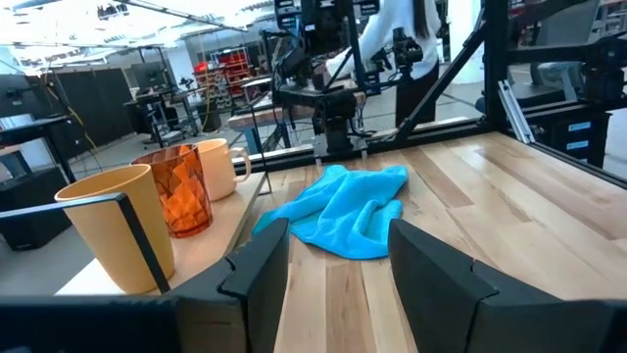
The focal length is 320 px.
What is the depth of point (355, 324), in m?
0.304
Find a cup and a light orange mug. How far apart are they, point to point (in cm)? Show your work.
Cup: pixel (172, 161), depth ≈ 40.6 cm
Light orange mug: pixel (220, 179), depth ≈ 53.9 cm
Gap across the image ≈ 3.3 cm
Depth gap = 53.9 - 40.6 = 13.3 cm
Straight-line distance = sqrt(gap across the image^2 + depth gap^2) = sqrt(3.3^2 + 13.3^2) = 13.7 cm
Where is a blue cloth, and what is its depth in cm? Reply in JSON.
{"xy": [340, 214], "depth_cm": 47.9}
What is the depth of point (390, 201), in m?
0.506
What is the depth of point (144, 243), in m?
0.235
